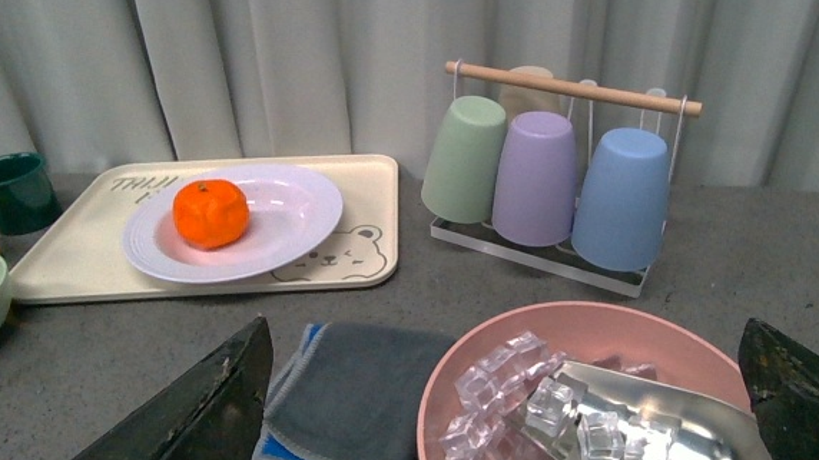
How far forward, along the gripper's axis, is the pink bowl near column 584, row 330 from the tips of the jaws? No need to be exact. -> around 22 cm
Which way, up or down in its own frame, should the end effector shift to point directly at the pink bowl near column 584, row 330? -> down
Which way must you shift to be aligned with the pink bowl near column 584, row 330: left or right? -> right
